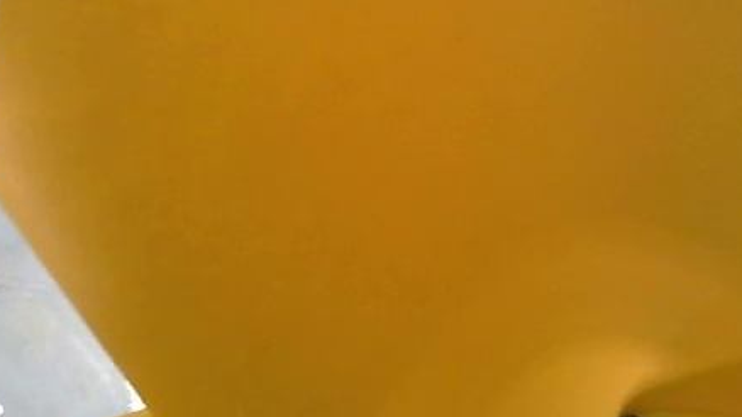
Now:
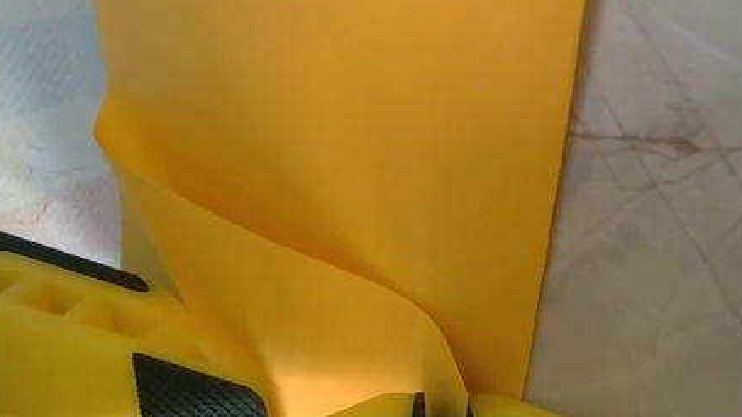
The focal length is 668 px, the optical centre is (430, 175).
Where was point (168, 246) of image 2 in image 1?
[93, 25]
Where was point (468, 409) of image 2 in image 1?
on the gripper
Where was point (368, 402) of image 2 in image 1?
moved
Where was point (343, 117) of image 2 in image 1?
out of view
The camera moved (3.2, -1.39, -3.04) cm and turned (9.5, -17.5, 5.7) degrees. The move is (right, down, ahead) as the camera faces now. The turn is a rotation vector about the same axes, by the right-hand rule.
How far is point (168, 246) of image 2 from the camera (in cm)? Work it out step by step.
Match in image 1: (93, 25)
Lens distortion: small
Corrected for the turn = (93, 25) rotated by (-9.5, 17.5, -5.7) degrees = (319, 168)
Shift in x = 319 - 168 = 151 px
Pixels from centre = 319 - 430 = -111 px
Depth = (focal length * move right - pixels from centre * move ahead) / shift = (668 * 3.2 - (-111) * (-3.04)) / 151 = (2137.6 - 337.44) / 151 = 1800.16 / 151 = 11.9 cm
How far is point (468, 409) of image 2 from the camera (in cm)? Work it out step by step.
Match in image 1: it moves with the camera, so can't triangulate
Depth ≈ 8.3 cm
